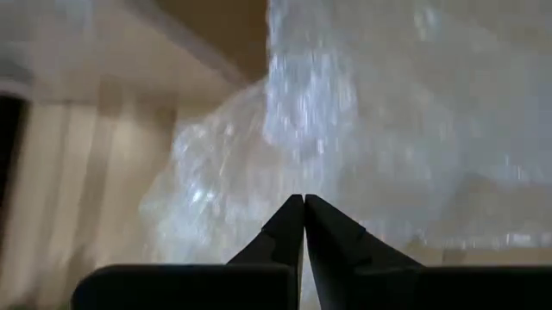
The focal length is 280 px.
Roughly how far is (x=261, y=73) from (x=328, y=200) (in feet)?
0.391

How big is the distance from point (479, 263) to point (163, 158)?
0.269 m

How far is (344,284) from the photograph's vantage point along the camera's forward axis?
62mm

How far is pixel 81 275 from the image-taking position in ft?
0.901

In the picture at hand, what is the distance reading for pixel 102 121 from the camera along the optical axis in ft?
0.930

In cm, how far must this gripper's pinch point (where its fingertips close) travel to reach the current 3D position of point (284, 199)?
12.4

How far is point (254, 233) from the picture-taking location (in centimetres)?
23.6

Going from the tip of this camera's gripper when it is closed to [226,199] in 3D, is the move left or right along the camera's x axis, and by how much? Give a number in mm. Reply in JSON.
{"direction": "left", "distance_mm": 56}

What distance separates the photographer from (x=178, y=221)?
0.832 feet

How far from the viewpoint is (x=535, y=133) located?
0.191 m

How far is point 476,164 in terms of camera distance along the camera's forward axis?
19.8cm

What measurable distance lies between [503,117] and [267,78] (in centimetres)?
18.0

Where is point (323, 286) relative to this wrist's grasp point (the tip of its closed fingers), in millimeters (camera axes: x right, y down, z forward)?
(3, 18, -30)

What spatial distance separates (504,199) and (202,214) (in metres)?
0.233

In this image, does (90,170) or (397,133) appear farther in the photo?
(90,170)

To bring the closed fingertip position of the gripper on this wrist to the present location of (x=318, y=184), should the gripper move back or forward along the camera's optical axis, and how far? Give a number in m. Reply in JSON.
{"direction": "forward", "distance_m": 0.115}

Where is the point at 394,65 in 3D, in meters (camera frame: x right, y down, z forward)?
(0.091, -0.072, 0.217)

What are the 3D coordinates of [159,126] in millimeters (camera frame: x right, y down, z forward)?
(-113, -30, 266)

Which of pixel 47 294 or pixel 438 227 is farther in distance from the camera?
pixel 47 294

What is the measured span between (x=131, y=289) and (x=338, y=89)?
0.707ft

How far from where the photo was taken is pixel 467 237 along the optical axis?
0.196 meters

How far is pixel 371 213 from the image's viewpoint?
0.699 ft

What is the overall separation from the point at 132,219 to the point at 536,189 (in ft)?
1.072

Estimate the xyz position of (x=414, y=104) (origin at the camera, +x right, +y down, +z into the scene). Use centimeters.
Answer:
(10.3, -4.1, 21.1)
